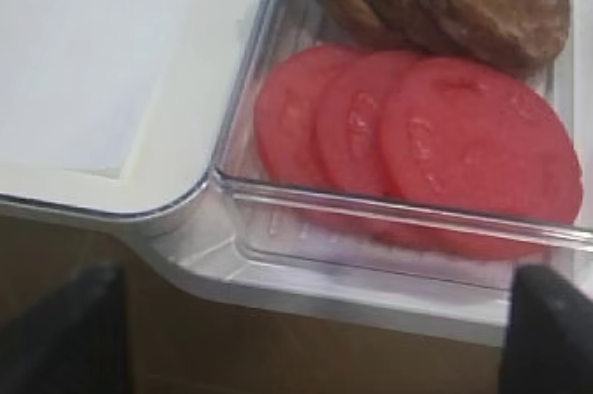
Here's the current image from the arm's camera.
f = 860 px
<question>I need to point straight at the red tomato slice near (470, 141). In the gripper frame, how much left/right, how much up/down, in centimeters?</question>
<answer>You'd move 5.5 cm right and 4.2 cm down.</answer>
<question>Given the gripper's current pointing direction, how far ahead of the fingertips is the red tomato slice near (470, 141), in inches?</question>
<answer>The red tomato slice near (470, 141): 7.2 in.</answer>
